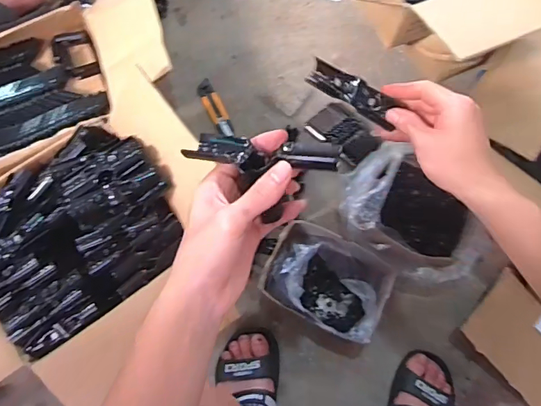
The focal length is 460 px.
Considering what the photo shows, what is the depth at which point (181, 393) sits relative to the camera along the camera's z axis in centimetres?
36.3

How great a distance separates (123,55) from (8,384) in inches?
23.71

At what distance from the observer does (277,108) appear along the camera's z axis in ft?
3.138

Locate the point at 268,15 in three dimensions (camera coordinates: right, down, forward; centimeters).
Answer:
(-0.5, -41.5, 102.9)

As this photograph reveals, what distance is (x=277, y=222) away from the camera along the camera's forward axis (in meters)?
0.417

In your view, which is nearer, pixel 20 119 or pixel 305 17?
pixel 20 119

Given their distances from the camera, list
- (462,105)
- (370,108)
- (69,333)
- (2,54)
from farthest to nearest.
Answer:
1. (2,54)
2. (69,333)
3. (370,108)
4. (462,105)

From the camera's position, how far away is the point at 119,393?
1.184 feet

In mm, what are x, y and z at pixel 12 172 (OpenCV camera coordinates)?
(-434, -51, 782)

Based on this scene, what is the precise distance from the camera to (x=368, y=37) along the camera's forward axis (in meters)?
1.012

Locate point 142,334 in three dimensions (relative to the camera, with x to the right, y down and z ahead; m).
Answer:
(-0.100, 0.103, 0.362)

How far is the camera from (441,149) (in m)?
0.457

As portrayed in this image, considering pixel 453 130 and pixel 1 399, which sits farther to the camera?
pixel 1 399

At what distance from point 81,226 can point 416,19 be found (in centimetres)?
62.8

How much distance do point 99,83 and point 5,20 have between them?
0.716ft

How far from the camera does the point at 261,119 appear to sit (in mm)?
941

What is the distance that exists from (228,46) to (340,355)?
26.68 inches

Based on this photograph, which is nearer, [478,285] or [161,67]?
[161,67]

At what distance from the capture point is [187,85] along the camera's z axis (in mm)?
970

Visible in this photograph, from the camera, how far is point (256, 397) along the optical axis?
0.742m

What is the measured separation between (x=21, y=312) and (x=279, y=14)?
77.6cm

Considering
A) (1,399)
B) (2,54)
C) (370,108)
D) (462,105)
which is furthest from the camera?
(2,54)

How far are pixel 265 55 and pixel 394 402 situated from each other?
72.7 centimetres
